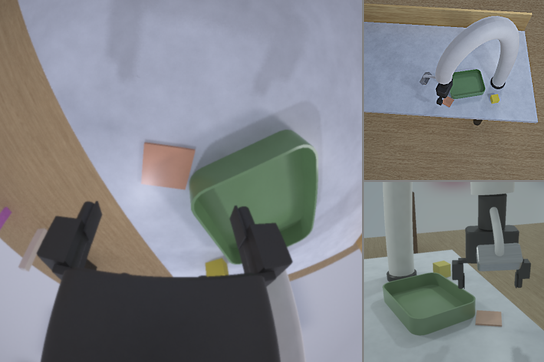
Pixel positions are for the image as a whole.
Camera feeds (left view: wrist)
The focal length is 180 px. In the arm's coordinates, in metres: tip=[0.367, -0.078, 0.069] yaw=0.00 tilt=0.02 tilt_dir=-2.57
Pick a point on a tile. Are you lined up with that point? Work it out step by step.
Tile: pixel (166, 165)
Spot straight below the gripper: (169, 157)
Offset right in the picture ≈ -0.002 m
Offset up in the picture ≈ -0.012 m
Picture right, in the arm's axes = (cos(yaw), sin(yaw)) = (cos(0.00), sin(0.00)) = (1.000, 0.000)
Picture up, in the arm's axes = (-sin(yaw), cos(yaw)) = (0.000, 1.000)
Move = offset right · picture right + offset up · picture up = -0.002 · (1.000, 0.000) + (-0.012) · (0.000, 1.000) = (-0.002, -0.012) m
Goal = tip + move = (0.367, -0.078) + (-0.002, -0.012) = (0.365, -0.090) m
Length of the move = √((-0.002)² + (-0.012)²) = 0.012 m
Lined up (within 0.02 m)? 0.012 < 0.02, so yes
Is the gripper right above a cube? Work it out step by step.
Cube: pixel (216, 268)
Spot straight below the gripper: (169, 157)
Offset right in the picture ≈ 0.110 m
Offset up in the picture ≈ -0.245 m
Picture right, in the arm's axes = (cos(yaw), sin(yaw)) = (cos(0.00), sin(0.00)) = (1.000, 0.000)
Picture up, in the arm's axes = (-sin(yaw), cos(yaw)) = (0.000, 1.000)
Move = offset right · picture right + offset up · picture up = 0.110 · (1.000, 0.000) + (-0.245) · (0.000, 1.000) = (0.110, -0.245) m
Goal = tip + move = (0.367, -0.078) + (0.110, -0.245) = (0.477, -0.323) m
Length of the move = √(0.110² + (-0.245)²) = 0.269 m
Lined up (within 0.02 m)? 0.269 ≥ 0.02, so no
